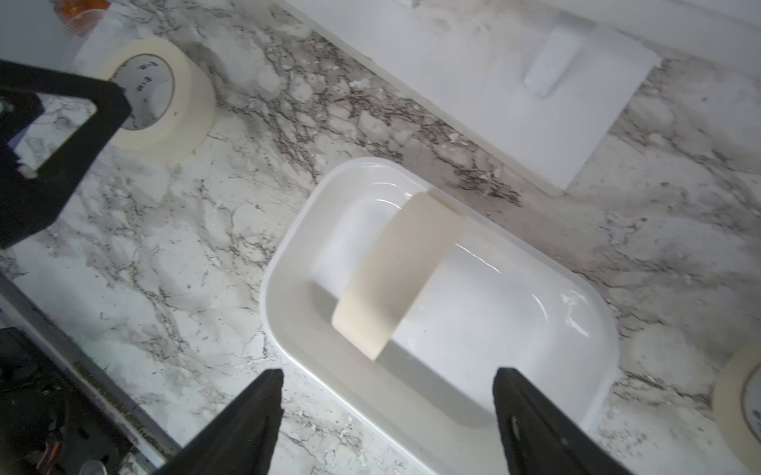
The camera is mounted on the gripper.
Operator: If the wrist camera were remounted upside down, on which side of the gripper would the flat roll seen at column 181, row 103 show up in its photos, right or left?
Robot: right
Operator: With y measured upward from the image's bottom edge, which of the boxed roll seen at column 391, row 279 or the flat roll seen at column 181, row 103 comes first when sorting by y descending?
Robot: the flat roll
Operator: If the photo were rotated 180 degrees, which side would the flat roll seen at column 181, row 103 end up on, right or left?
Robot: right
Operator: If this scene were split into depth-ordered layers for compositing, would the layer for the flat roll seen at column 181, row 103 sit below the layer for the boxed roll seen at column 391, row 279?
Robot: yes
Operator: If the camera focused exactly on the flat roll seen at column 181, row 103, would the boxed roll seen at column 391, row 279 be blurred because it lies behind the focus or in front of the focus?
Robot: in front of the focus
